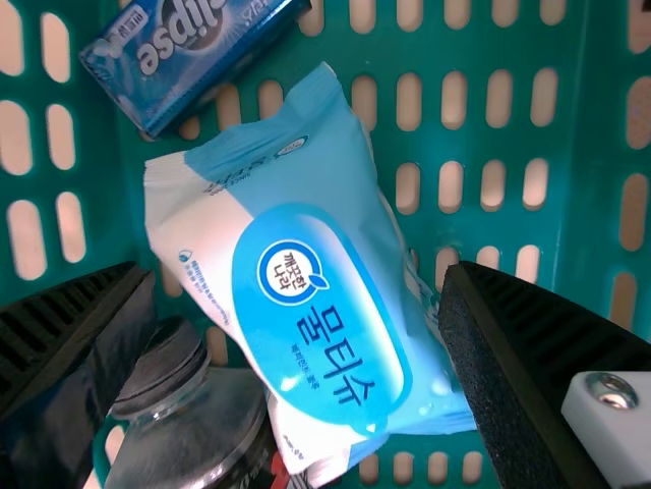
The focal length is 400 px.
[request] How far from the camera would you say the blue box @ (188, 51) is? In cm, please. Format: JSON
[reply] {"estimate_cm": 13.8}
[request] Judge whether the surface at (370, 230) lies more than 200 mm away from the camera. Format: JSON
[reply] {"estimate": false}
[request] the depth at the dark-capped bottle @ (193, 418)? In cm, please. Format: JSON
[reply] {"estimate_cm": 14.6}
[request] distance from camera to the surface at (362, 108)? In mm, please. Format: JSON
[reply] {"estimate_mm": 162}
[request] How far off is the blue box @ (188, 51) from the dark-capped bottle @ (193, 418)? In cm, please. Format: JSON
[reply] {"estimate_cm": 13.2}
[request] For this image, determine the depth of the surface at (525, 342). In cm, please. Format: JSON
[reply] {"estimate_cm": 8.1}
